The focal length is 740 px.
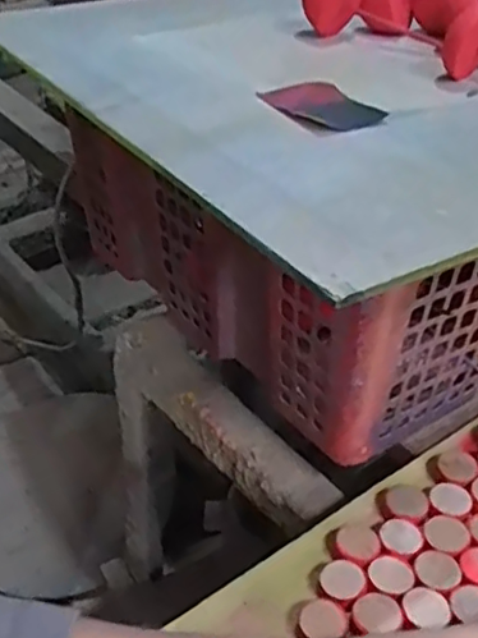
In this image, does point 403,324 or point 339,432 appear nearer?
point 403,324

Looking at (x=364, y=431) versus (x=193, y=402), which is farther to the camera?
(x=193, y=402)

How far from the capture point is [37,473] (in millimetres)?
1062

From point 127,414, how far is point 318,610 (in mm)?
265

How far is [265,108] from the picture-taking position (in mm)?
373

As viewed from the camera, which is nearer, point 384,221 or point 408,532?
point 384,221

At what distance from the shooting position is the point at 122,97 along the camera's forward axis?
38.3 cm

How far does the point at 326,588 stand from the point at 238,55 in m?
0.302

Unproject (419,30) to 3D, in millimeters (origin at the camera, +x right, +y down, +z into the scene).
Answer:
(119, -189, 500)

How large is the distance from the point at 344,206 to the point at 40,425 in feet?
2.949

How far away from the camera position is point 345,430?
1.275 ft

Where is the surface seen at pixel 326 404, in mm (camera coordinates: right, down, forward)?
(47, 46, 392)

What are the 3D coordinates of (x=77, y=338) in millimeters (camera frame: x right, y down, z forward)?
(-265, 32, 1205)

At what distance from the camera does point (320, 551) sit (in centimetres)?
36.1

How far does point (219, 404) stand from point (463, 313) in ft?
0.563

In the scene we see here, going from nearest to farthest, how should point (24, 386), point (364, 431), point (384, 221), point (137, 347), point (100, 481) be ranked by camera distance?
point (384, 221), point (364, 431), point (137, 347), point (100, 481), point (24, 386)

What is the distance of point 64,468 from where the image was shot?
1.059 metres

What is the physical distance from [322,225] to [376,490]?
0.584ft

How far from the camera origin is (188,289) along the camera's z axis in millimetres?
479

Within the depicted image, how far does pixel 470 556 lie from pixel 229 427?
0.173 meters

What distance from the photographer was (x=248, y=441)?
0.459m

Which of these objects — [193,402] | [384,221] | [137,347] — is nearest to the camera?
[384,221]

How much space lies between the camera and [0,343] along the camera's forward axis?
1311mm
